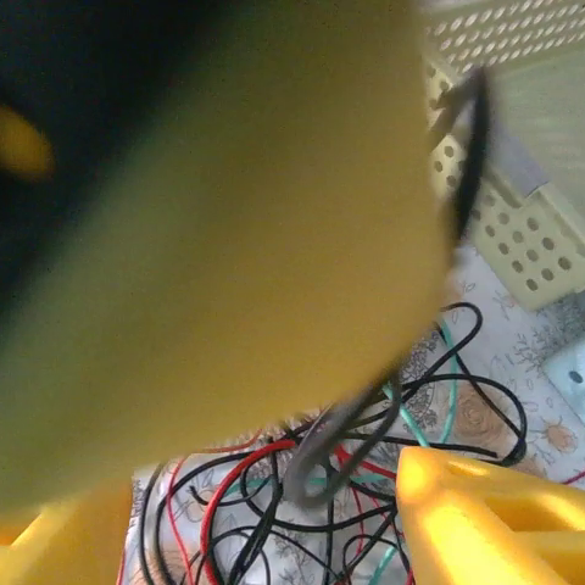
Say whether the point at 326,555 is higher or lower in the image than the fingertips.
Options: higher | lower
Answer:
lower
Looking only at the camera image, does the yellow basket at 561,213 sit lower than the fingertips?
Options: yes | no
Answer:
no
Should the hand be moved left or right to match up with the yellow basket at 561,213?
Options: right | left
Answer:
right
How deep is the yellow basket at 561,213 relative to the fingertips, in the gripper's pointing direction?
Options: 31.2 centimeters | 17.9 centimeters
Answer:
17.9 centimeters
